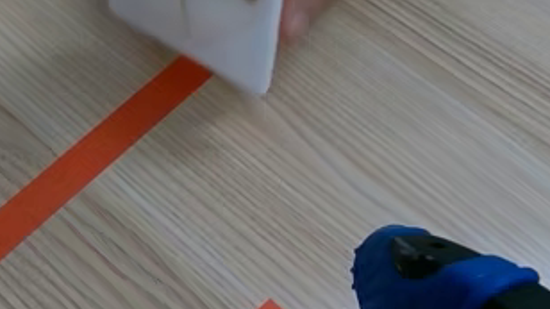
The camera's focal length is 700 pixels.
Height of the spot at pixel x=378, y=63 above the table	0 mm
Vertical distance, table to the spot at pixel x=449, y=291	197 mm
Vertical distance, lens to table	287 mm
